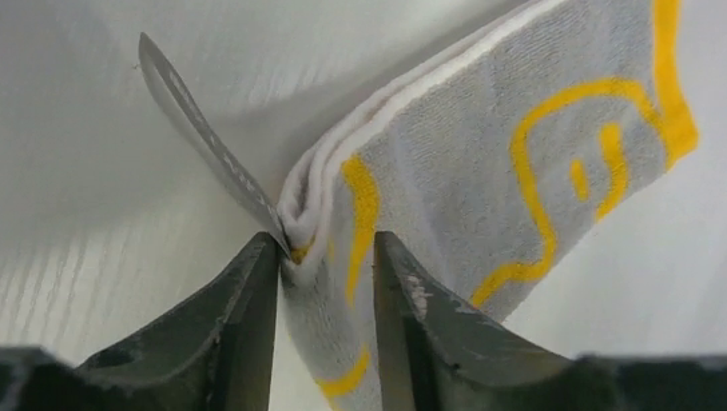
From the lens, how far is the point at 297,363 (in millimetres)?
221

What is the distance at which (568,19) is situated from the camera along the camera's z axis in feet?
0.747

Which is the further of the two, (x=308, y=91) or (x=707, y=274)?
(x=707, y=274)

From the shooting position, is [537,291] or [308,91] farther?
[537,291]

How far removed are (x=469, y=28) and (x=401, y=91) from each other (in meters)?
0.045

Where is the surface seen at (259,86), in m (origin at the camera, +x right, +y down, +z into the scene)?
(-0.030, -0.035, 0.165)

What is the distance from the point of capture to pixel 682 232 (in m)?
0.445

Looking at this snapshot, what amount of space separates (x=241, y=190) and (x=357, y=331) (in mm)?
59

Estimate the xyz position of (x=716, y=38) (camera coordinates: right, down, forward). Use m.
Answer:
(0.220, -0.105, 0.364)

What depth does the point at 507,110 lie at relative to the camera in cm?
22.2

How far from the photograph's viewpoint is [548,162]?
0.250 meters

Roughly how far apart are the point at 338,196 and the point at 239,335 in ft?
0.310

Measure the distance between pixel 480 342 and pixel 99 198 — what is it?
0.357 feet

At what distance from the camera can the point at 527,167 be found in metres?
0.242

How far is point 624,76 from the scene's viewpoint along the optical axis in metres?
0.264

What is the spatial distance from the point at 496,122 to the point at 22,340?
6.75 inches

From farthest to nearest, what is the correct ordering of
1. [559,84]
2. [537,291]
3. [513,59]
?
[537,291], [559,84], [513,59]

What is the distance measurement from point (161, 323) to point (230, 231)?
9.1 cm

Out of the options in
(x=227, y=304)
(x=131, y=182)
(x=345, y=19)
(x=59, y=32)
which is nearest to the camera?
(x=227, y=304)

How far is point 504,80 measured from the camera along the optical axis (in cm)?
21.6

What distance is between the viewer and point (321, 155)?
0.177 m

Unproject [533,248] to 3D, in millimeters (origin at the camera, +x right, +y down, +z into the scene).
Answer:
(75, 19, 262)
